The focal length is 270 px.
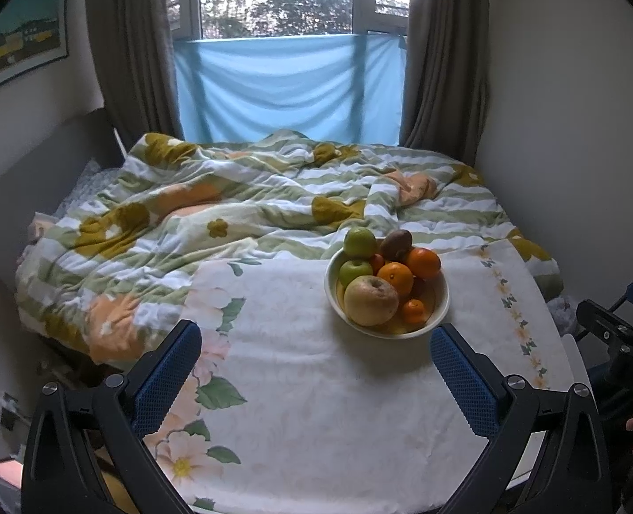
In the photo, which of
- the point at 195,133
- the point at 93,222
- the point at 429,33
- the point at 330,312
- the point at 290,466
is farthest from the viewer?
the point at 195,133

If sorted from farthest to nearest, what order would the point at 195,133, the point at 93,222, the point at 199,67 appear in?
the point at 195,133
the point at 199,67
the point at 93,222

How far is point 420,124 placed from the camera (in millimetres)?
1270

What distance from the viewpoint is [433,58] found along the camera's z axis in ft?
3.266

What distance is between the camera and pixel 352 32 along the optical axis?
3.540 feet

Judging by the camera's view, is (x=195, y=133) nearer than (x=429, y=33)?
No

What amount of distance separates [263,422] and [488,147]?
149.9 centimetres

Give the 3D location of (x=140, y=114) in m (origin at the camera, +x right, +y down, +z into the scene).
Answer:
(-0.958, -0.759, 1.097)

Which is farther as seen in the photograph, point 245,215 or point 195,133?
point 195,133

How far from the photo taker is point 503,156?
1.026 metres

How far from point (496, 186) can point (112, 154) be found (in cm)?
209.2

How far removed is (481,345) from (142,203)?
1049 mm

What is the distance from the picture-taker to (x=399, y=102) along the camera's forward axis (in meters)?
1.358

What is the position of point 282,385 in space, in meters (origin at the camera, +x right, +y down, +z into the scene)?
(-0.044, 0.166, 0.323)

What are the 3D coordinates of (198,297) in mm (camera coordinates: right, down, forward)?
(-194, 67, 419)

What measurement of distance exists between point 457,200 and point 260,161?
30.58 inches

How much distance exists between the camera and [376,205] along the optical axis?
827 millimetres

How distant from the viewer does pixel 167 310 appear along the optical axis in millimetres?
597

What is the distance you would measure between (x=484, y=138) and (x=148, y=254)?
1.615m

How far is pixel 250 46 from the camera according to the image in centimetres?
110.5

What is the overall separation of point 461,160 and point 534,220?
0.649 meters

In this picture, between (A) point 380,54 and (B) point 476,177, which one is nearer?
(B) point 476,177

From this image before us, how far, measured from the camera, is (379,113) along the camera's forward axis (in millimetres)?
1410
